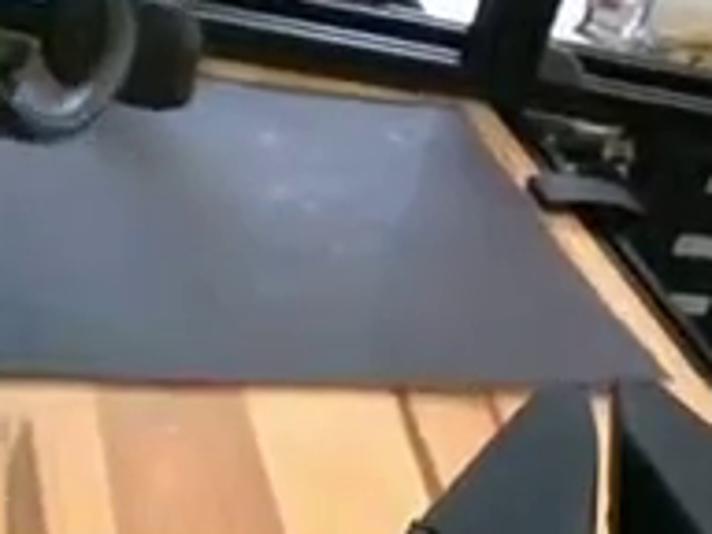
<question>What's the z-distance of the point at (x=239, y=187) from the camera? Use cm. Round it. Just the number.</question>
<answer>48</answer>
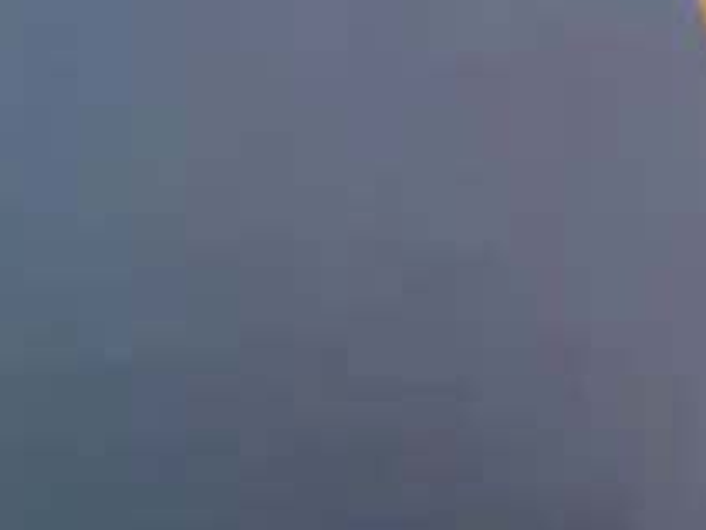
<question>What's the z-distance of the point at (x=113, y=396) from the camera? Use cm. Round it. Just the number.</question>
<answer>10</answer>
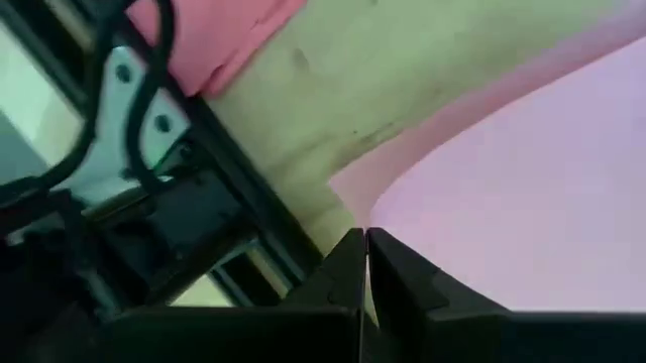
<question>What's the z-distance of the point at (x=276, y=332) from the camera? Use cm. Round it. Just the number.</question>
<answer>3</answer>
